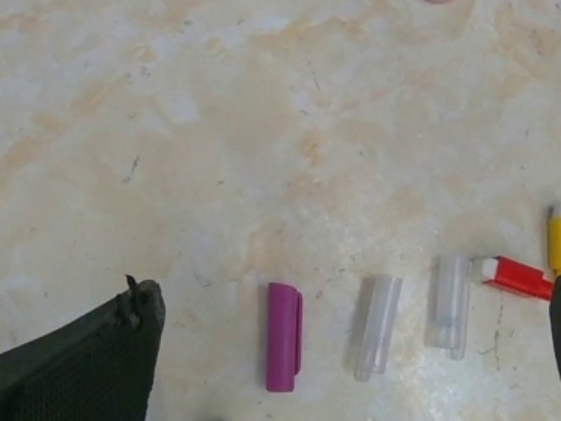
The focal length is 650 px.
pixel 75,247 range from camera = 10 inches
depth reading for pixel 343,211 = 11 inches
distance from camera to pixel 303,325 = 10 inches
